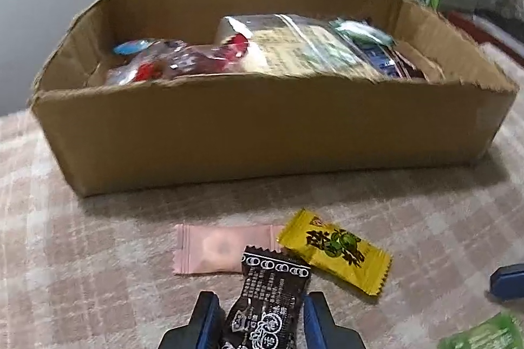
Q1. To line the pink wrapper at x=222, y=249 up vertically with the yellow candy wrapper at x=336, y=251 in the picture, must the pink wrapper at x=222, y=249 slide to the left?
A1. no

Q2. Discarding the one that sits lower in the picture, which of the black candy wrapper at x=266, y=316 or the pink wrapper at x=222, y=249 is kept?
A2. the pink wrapper

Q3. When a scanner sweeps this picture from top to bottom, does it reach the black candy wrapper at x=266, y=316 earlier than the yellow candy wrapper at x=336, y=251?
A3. no

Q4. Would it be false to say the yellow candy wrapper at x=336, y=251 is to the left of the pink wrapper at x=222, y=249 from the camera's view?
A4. yes

